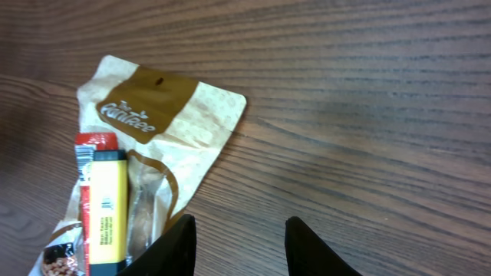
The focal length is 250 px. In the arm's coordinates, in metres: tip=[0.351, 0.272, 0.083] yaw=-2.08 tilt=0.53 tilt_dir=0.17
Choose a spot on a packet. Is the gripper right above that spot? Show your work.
Packet: at (171, 116)
Spot straight below the gripper: (286, 182)
Offset right in the picture ≈ -0.083 m
Offset up in the picture ≈ 0.048 m
Picture right, in the arm's axes = (cos(yaw), sin(yaw)) = (cos(-2.08), sin(-2.08)) = (-0.487, -0.873)
Picture up, in the arm's axes = (-sin(yaw), cos(yaw)) = (0.873, -0.487)
Move = offset right × picture right + offset up × picture up = -0.083 × (-0.487, -0.873) + 0.048 × (0.873, -0.487) = (0.082, 0.049) m
Target = tip + move = (0.351, 0.272) + (0.082, 0.049) = (0.433, 0.321) m
Distance to move = √(0.082² + 0.049²) = 0.096 m
Lined up (within 0.02 m)? 0.096 ≥ 0.02, so no
